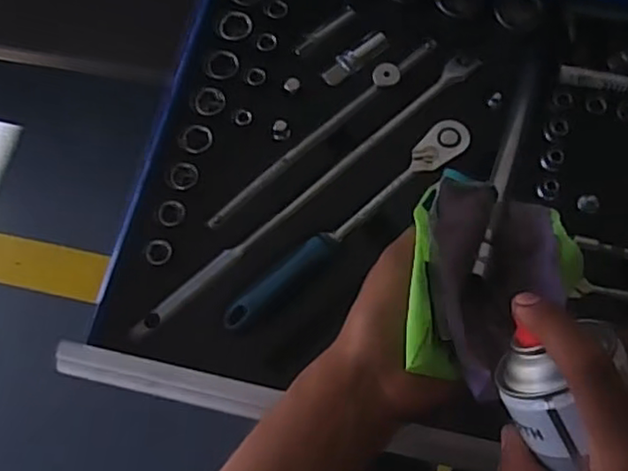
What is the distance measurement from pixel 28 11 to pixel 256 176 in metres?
1.473

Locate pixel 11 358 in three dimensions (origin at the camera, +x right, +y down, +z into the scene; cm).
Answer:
(-65.7, 26.6, 141.4)

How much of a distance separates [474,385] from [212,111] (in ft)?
0.962

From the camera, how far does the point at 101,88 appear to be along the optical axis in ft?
6.034

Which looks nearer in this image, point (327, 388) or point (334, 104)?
point (327, 388)

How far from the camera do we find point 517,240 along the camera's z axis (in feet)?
1.319

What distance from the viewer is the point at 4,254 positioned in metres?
1.405

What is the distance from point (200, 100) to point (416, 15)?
191 millimetres

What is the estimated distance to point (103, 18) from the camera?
5.880ft

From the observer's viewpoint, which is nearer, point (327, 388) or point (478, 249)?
point (327, 388)

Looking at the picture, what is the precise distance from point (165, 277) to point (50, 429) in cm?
114.4

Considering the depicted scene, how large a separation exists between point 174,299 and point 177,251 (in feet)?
0.117

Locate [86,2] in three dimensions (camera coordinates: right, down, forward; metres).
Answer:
(-0.627, -0.646, 1.761)

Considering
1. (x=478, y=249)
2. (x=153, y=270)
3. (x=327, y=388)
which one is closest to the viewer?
(x=327, y=388)

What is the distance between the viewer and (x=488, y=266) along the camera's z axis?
1.240ft

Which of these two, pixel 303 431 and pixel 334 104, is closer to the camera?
pixel 303 431

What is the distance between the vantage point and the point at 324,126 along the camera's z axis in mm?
500

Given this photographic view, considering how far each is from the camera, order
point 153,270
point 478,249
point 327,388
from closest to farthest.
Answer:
point 327,388
point 478,249
point 153,270

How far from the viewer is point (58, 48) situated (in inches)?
68.20

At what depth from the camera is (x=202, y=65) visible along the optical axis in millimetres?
499

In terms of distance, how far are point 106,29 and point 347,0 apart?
146.8cm

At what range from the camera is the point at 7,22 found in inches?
65.16

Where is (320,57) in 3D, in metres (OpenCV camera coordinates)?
(0.006, -0.146, 0.509)
